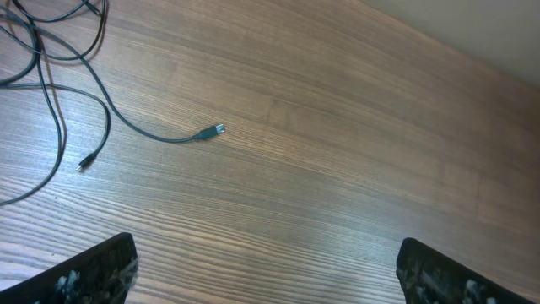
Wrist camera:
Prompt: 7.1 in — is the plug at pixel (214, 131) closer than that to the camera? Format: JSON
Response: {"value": false}

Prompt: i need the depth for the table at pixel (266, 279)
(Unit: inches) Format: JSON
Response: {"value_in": 15.9}

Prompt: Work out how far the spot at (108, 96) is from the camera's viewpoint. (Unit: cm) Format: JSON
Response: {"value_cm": 38.5}

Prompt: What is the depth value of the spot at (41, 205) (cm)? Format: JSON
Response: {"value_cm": 33.7}

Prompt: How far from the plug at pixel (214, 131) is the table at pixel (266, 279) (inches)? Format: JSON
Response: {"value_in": 9.2}

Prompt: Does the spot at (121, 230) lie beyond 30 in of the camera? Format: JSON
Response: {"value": false}

